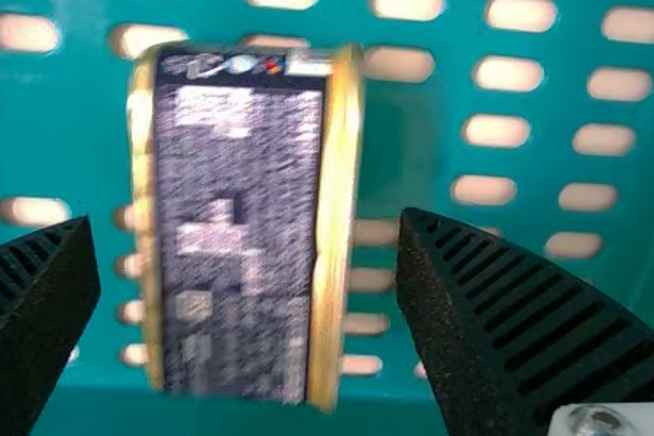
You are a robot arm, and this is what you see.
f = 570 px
the can est. width: 5.2 cm.
3D distance between the teal basket @ (569, 118) and the can @ (245, 132): 11.5 cm.
camera depth of the screw @ (601, 429): 6.6 cm.
object length the can: 8.8 cm.
